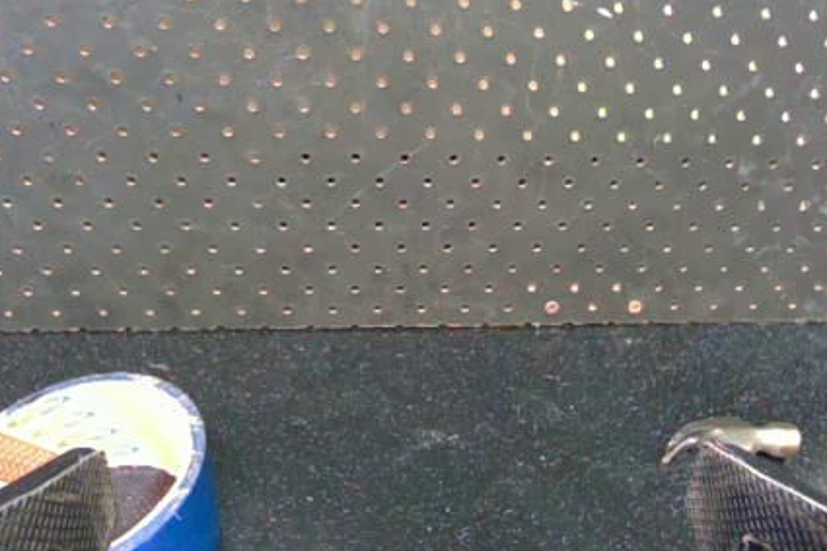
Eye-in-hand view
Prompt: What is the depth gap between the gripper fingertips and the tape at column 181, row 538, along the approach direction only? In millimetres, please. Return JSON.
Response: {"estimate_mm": 70}

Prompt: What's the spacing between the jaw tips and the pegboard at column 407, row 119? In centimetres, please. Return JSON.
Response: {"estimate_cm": 24.4}

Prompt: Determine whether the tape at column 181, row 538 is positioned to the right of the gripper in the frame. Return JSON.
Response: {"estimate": false}

